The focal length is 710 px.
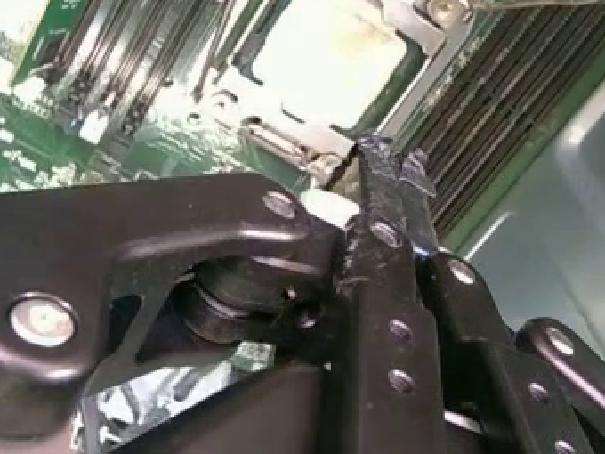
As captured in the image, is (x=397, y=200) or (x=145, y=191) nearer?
(x=145, y=191)

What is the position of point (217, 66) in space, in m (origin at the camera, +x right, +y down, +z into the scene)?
(-0.029, -0.056, 0.248)

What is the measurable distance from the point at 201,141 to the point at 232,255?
0.168 metres

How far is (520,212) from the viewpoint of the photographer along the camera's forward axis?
26.7 cm

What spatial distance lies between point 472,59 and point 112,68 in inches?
4.97

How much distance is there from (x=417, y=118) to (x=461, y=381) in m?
0.174

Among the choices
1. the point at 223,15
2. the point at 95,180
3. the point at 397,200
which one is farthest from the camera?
the point at 95,180

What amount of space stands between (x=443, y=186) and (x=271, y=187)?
0.168 metres

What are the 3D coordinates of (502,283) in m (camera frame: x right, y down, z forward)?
(0.074, 0.021, 0.258)

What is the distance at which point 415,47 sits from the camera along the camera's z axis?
9.60 inches

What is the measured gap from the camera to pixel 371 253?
0.373ft

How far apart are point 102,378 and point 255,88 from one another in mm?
170

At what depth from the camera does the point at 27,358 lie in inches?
2.59

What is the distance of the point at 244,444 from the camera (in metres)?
0.073

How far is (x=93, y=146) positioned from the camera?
266 millimetres

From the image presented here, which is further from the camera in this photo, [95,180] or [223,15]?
[95,180]

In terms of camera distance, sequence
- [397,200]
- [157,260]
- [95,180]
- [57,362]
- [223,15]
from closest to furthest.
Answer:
[57,362], [157,260], [397,200], [223,15], [95,180]

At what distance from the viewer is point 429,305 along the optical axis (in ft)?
0.381

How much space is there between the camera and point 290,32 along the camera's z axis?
23.7 centimetres

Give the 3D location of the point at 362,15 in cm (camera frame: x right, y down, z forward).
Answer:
(2.0, -7.1, 23.6)

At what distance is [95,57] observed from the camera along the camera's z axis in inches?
9.63

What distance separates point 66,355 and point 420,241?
7.9 centimetres

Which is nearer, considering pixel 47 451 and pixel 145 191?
pixel 47 451
